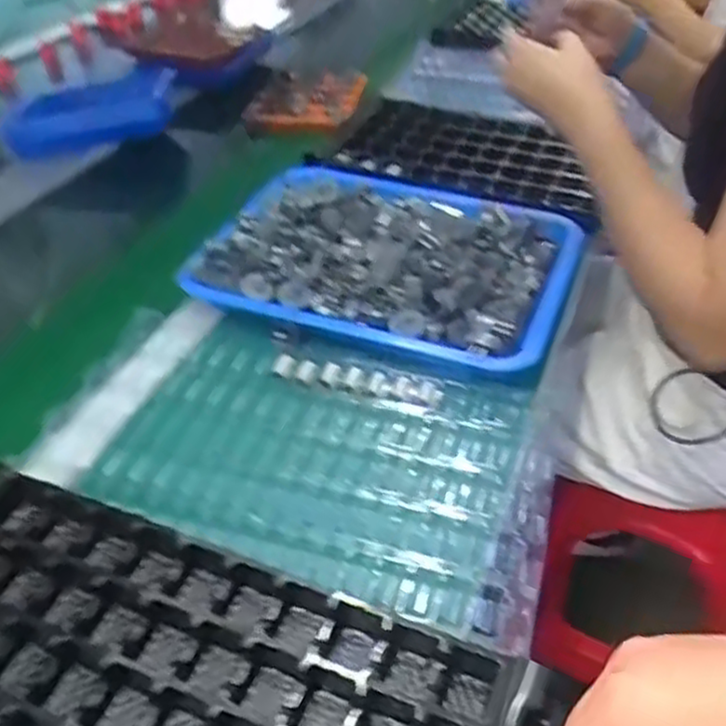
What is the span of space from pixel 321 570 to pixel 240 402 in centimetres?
16.5

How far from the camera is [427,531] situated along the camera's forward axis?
48.4 centimetres

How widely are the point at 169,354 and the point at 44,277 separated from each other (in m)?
0.905

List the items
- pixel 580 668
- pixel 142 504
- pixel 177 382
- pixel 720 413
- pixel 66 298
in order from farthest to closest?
pixel 66 298 → pixel 580 668 → pixel 720 413 → pixel 177 382 → pixel 142 504

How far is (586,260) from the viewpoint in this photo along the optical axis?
806mm

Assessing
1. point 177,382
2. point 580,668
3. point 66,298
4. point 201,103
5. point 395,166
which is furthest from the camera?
point 66,298

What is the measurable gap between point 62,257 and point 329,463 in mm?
1041

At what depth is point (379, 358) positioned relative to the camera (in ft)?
2.033

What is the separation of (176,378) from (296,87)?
670 mm

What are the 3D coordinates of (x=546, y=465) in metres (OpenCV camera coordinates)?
(0.218, 0.122, 0.885)

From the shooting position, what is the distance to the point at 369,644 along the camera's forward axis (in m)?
0.422

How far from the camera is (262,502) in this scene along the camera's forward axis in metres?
0.508

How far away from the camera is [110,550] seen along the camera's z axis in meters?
0.473

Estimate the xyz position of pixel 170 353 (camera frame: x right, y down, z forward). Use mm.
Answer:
(-164, -8, 635)

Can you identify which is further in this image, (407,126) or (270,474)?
(407,126)

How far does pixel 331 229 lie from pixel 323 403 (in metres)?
0.181

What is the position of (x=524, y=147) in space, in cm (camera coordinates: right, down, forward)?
(19.4, -25.9, 89.7)

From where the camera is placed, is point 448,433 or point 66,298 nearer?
point 448,433

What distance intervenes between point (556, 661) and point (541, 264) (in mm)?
588

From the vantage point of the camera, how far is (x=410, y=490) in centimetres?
51.1

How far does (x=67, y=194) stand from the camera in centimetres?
126.2

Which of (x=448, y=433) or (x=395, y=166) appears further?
(x=395, y=166)

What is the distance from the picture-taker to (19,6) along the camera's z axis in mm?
1502
